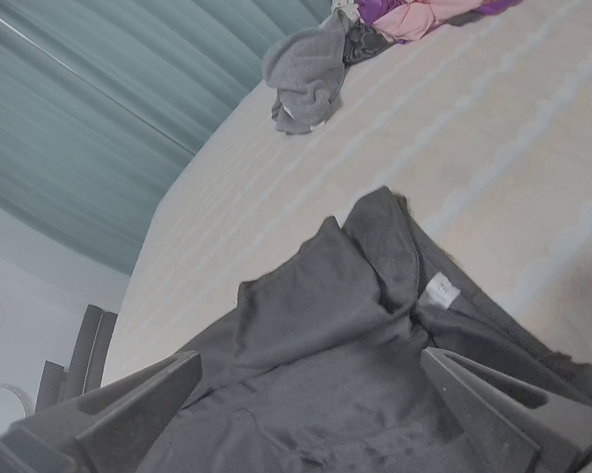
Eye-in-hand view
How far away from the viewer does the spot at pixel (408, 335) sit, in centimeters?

12.5 cm

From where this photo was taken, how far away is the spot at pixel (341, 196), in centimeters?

24.7 cm

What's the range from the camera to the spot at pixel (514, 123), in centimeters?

13.9 cm

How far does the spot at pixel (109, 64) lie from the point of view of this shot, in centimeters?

105.7 cm

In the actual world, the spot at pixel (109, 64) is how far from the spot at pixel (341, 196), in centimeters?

175.7 cm

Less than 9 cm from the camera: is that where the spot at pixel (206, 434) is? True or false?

false

